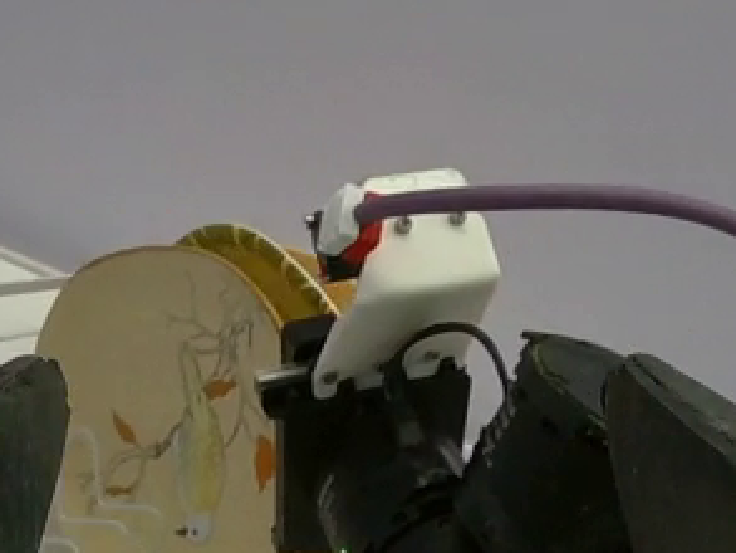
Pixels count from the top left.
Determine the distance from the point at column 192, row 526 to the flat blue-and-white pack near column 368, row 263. I can't tell, because I don't see any flat blue-and-white pack.
